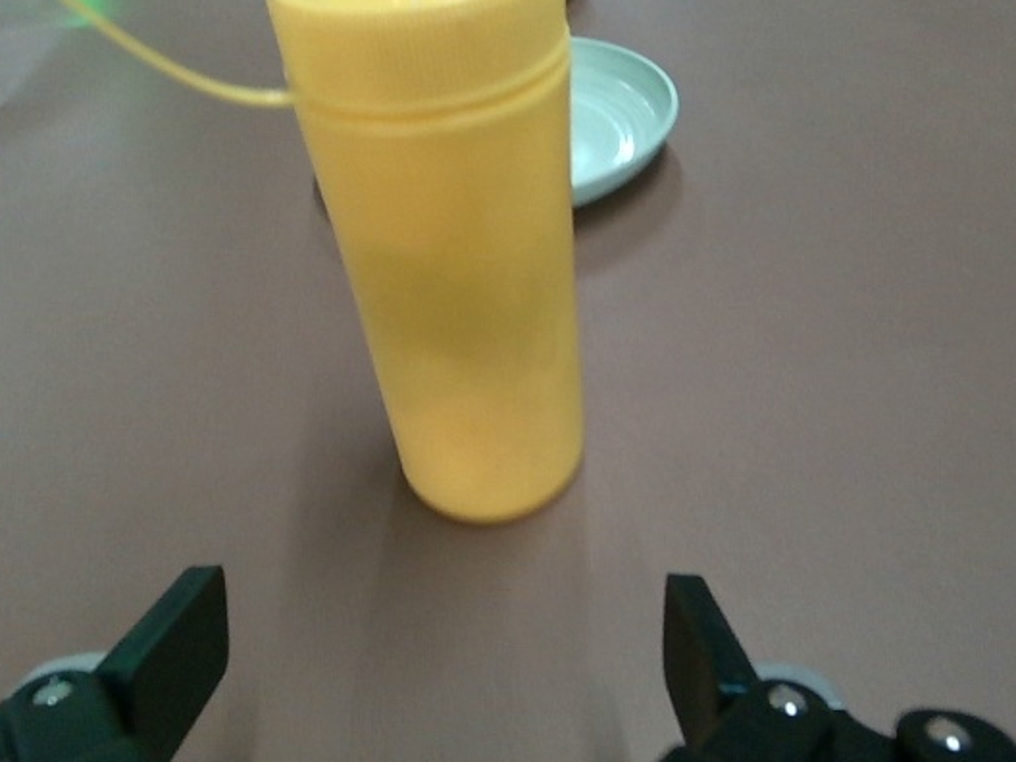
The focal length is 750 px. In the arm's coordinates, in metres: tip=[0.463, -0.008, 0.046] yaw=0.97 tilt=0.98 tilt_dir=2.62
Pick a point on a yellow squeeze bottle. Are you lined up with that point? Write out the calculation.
Yellow squeeze bottle: pixel (416, 12)
Spot straight below the gripper: (484, 693)
Error right in the picture ≈ 0.010 m, after correcting for the viewing angle (in raw pixels, the point is left of the landing spot)
Error up in the picture ≈ 0.049 m
Picture right, in the arm's axes = (cos(yaw), sin(yaw)) = (cos(0.97), sin(0.97)) = (0.565, 0.825)
Picture up, in the arm's axes = (-sin(yaw), cos(yaw)) = (-0.825, 0.565)
Move = error right × picture right + error up × picture up = 0.010 × (0.565, 0.825) + 0.049 × (-0.825, 0.565) = (-0.035, 0.036) m
Target = tip + move = (0.463, -0.008) + (-0.035, 0.036) = (0.428, 0.028) m
Distance to move = √((-0.035)² + 0.036²) = 0.050 m
Lined up (within 0.02 m)? 0.050 ≥ 0.02, so no
